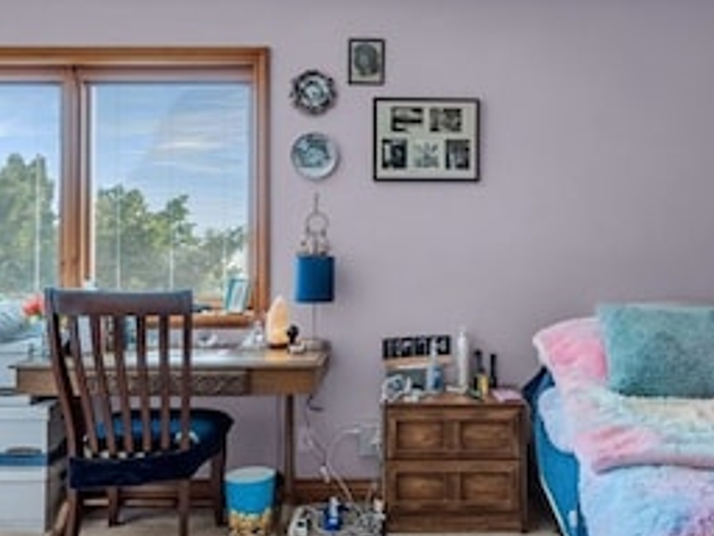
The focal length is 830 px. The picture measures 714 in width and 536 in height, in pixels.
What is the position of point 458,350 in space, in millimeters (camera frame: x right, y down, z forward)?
(462, 354, 3632)

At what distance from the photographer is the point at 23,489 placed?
3684mm

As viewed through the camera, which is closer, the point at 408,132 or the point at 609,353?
the point at 609,353

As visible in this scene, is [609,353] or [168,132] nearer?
[609,353]

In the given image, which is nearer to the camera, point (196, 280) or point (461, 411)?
point (461, 411)

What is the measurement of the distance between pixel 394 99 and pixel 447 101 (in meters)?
0.25

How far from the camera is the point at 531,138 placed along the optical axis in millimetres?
3760

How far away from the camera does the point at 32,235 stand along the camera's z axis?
4102mm

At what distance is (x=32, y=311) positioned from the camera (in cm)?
389

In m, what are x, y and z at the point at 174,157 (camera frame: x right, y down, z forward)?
(-0.85, -0.54, 4.05)

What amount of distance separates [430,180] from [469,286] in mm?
525

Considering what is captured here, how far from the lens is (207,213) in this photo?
4.05 meters

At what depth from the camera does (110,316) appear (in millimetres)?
3158

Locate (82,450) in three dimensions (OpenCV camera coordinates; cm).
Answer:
(-100, 67, 326)

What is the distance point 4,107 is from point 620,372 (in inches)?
121

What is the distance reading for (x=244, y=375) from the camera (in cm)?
346

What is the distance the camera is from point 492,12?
3.74 m

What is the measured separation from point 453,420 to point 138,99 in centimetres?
212

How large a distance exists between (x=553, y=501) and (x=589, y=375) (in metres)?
0.49

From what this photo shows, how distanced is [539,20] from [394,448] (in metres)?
2.02

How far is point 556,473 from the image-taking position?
2.98 meters
